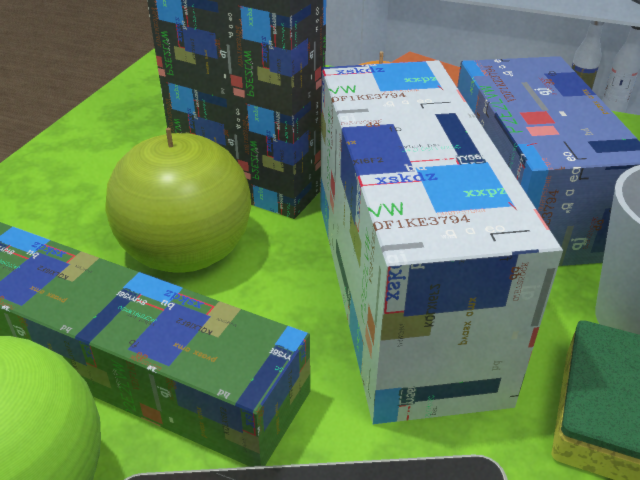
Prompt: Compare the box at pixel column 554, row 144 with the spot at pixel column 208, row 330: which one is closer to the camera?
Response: the spot at pixel column 208, row 330

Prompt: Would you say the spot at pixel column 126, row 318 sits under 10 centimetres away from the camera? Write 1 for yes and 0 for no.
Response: 0

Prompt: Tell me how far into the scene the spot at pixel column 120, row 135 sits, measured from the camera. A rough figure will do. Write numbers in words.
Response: forty-nine centimetres

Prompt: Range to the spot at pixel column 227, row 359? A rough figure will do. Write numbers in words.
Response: twenty-eight centimetres

